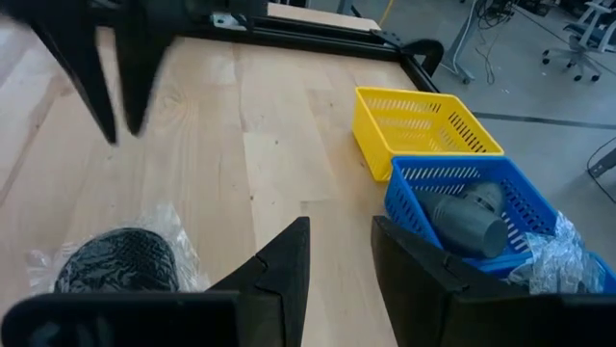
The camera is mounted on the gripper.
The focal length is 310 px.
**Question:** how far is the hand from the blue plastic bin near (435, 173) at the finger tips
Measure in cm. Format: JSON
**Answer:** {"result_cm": 24.4}

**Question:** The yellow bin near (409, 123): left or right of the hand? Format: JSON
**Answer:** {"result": "right"}

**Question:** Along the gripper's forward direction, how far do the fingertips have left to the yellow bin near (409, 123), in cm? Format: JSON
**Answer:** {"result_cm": 32.0}

